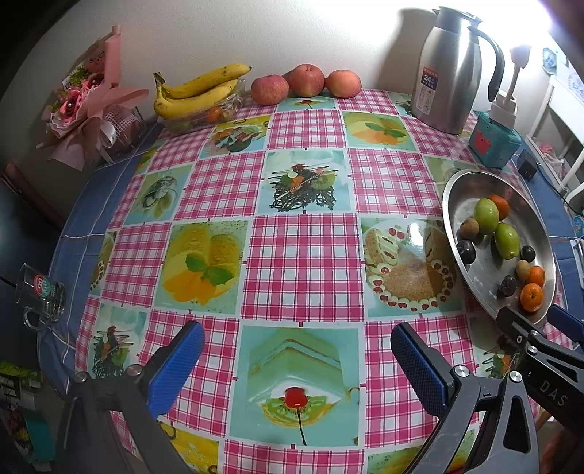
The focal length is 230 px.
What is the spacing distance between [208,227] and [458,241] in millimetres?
320

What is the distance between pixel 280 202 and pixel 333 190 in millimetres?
69

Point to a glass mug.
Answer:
(40, 295)

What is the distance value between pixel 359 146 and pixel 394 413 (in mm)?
350

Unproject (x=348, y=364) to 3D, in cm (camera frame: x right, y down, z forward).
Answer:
(4.9, 10.0, 18.8)

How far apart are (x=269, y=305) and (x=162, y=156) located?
375 mm

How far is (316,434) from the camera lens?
6.05 inches

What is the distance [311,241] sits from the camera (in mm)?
249

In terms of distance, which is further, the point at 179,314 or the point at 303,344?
the point at 179,314

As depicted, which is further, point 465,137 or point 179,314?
point 465,137

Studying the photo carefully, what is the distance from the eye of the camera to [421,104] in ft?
1.02

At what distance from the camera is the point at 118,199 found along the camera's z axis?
1.096ft

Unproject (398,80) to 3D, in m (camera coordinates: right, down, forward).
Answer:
(0.244, -0.420, 0.369)

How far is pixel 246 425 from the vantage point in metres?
0.16

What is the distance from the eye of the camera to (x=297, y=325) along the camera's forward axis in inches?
8.34

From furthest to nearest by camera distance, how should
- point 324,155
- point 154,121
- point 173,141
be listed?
point 154,121 → point 173,141 → point 324,155

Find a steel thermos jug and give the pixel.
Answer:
[449,69]

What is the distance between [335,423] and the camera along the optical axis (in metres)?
0.16

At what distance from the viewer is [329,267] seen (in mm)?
234

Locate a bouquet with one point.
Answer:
(88, 98)
